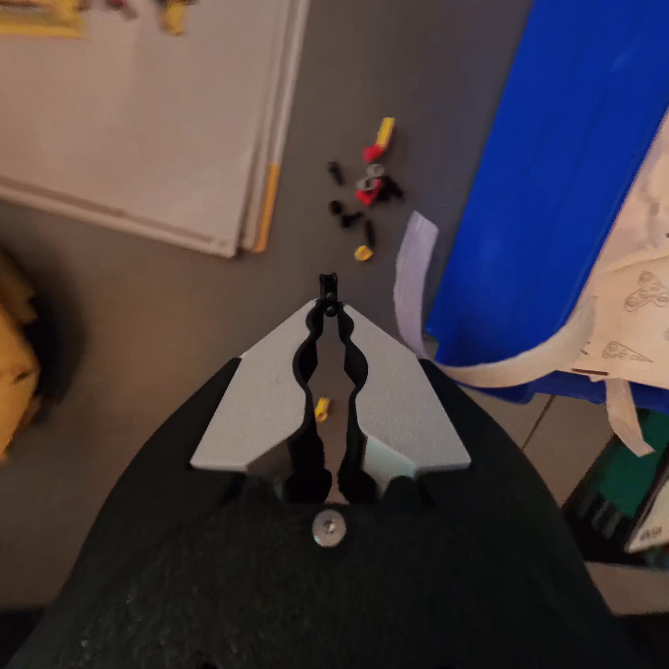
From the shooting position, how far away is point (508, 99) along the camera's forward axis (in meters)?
0.164

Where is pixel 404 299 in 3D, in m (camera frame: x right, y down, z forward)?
(0.040, -0.021, 0.163)

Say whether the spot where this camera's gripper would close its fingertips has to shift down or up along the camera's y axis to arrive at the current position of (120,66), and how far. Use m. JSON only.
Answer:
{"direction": "up", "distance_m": 0.108}

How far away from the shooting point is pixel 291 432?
7.0cm

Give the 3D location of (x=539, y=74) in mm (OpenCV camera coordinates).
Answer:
(104, -132, 142)

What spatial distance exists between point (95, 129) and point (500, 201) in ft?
0.673

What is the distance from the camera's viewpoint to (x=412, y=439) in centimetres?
6.9

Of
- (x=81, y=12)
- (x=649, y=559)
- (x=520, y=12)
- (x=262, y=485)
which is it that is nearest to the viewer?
(x=262, y=485)

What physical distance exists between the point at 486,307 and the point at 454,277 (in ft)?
0.139

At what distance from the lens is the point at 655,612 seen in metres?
0.509

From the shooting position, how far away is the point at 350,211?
0.569 feet

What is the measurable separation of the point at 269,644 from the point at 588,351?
17.9 centimetres

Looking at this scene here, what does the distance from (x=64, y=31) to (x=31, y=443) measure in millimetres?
215

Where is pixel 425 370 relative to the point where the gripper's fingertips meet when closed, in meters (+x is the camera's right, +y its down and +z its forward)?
(0.030, 0.027, -0.062)

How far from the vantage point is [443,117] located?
0.169 metres

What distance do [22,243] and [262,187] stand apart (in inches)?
4.88

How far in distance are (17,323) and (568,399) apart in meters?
0.411

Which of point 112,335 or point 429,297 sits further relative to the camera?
point 429,297

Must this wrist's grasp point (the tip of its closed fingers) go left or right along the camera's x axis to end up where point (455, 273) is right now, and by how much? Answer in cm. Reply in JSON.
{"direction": "right", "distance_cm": 7.9}

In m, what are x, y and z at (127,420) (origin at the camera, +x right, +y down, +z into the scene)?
(-0.134, 0.056, 0.182)

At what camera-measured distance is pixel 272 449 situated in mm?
66

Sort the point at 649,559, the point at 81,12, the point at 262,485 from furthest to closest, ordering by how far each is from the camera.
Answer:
the point at 649,559, the point at 81,12, the point at 262,485

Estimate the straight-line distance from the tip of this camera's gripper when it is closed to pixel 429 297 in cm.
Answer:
8.9

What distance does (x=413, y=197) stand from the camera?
18.0 centimetres

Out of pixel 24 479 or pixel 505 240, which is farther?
pixel 24 479

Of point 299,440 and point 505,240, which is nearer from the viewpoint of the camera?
point 299,440

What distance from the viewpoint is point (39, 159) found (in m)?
0.132
